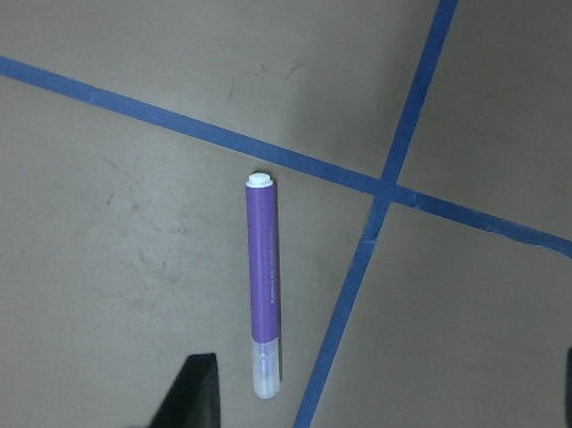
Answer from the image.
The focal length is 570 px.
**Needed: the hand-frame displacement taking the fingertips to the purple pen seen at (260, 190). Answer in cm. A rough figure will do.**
left: 6 / up: 2 / forward: 16

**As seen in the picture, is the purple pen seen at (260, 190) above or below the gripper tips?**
above

